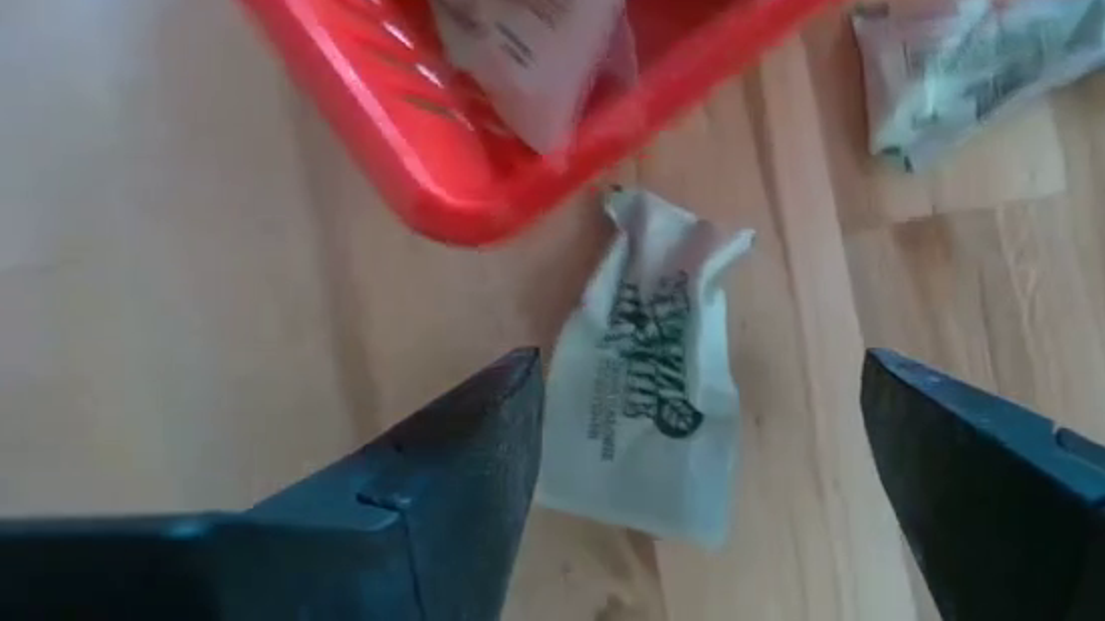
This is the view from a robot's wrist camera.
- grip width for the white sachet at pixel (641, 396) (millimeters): 32
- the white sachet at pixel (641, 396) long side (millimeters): 59
